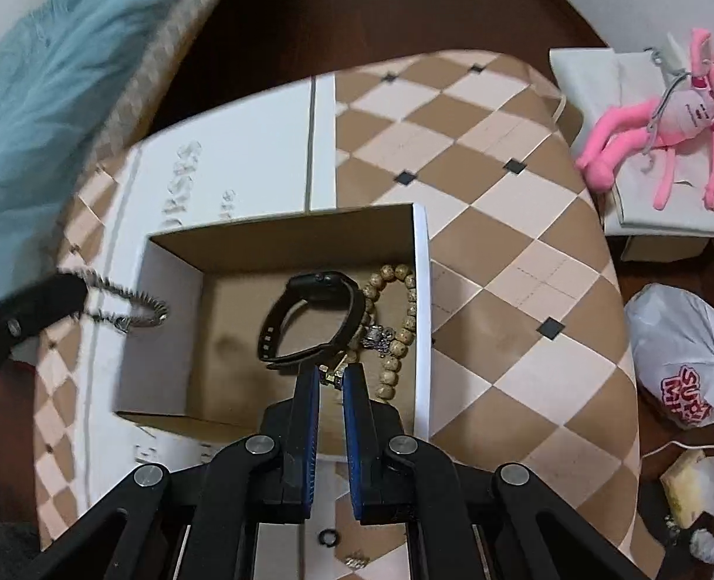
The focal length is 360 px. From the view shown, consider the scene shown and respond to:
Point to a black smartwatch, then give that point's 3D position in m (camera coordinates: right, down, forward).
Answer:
(315, 317), at (-0.027, 0.018, 0.234)

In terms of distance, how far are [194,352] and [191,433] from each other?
8.2cm

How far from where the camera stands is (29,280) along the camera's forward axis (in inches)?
11.84

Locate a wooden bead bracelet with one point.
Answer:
(399, 317)

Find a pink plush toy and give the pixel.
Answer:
(672, 118)

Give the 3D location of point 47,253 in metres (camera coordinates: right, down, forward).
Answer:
(-0.389, -0.044, 0.333)

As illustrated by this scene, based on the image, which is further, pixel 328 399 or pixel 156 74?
pixel 156 74

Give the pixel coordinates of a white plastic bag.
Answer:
[684, 352]

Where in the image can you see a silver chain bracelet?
[127,308]

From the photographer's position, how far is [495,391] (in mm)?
196

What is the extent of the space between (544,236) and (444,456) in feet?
0.617

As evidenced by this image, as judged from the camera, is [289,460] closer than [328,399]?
Yes

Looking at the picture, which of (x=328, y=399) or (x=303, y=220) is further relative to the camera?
(x=328, y=399)

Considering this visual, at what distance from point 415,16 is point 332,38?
0.305m

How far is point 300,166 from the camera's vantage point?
0.282m

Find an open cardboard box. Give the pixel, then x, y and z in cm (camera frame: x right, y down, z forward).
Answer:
(423,294), at (2.8, 0.2, 14.9)

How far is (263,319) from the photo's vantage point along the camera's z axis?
0.243 m

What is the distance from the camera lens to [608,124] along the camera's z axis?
1.490ft

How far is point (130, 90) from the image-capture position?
0.460m

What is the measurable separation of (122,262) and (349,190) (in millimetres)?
232

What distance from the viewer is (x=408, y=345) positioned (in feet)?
0.695

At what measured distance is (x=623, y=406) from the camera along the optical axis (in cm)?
16.7

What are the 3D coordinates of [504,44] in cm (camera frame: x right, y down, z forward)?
(46.8, -74.1, 85.5)
